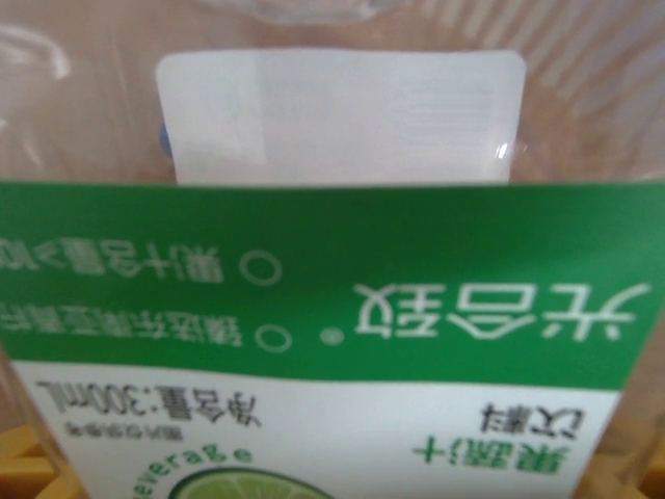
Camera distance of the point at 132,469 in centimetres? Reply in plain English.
The depth of the point at 132,469 is 5.5 cm.
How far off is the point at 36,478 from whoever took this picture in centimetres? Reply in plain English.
The camera depth at the point at 36,478 is 5.9 cm.
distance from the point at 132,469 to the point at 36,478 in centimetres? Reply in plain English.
Straight-line distance, the point at 132,469 to the point at 36,478: 1.7 cm.
